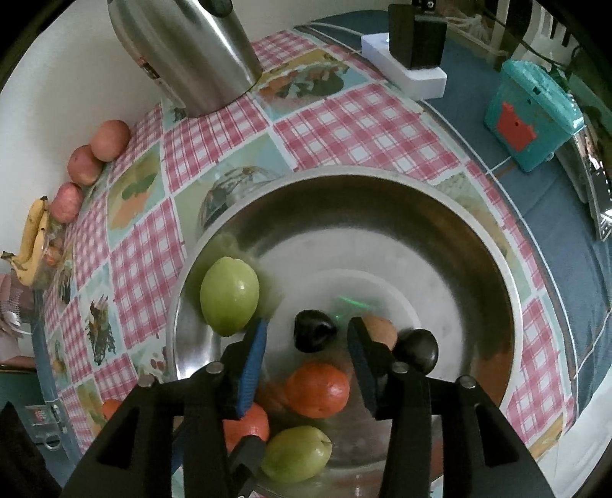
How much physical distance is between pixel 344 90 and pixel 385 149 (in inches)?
3.50

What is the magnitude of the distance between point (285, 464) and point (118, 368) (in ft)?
0.72

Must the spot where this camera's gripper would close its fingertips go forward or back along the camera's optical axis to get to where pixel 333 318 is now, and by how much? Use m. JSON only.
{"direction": "forward", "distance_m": 0.023}

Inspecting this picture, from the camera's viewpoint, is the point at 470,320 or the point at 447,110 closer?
the point at 470,320

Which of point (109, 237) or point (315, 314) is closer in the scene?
point (315, 314)

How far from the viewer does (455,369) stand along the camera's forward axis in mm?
122

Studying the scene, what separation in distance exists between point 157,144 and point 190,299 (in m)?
0.24

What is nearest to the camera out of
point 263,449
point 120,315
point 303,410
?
point 263,449

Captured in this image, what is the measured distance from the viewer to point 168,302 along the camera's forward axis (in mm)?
186

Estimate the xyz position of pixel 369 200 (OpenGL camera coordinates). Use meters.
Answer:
(0.042, 0.041, -0.144)

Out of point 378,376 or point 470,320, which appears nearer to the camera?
point 378,376

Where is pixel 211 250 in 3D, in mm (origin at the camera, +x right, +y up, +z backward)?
(-63, 9, -151)

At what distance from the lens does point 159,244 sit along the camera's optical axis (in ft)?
0.66

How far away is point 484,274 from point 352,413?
0.411 ft

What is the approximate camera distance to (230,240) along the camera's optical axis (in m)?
0.15

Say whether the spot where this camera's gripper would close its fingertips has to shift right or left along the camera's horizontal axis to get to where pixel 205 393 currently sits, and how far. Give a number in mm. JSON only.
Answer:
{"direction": "left", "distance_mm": 33}

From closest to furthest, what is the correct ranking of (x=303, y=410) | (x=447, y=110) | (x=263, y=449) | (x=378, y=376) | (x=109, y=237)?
(x=378, y=376) → (x=263, y=449) → (x=303, y=410) → (x=447, y=110) → (x=109, y=237)

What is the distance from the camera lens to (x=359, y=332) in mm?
104

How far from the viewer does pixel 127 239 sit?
0.21m

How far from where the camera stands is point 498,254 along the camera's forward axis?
104mm

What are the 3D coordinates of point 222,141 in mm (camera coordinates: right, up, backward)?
(-85, 125, -207)

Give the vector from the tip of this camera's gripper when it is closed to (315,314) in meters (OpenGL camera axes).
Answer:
(0.005, 0.006, -0.008)

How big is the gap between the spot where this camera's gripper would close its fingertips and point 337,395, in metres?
0.04

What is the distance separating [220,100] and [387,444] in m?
0.37

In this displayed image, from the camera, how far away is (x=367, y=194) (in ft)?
0.47

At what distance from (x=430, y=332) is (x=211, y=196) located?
203 mm

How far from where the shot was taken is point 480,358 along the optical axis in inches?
4.45
